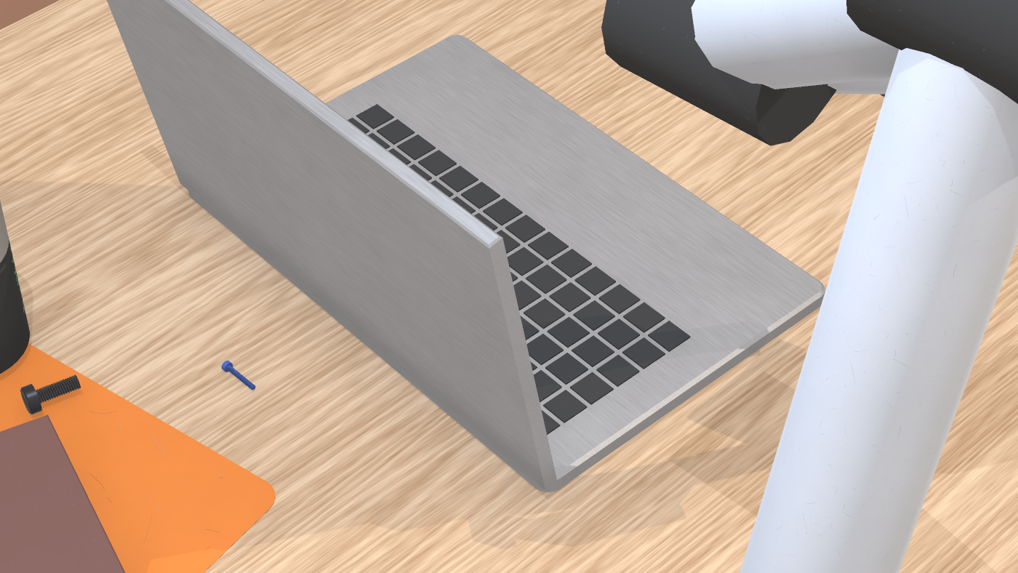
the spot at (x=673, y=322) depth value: 43.8 in.
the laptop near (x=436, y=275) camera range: 37.7 in.
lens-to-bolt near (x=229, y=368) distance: 43.3 in.
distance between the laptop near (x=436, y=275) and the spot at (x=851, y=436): 12.9 in.
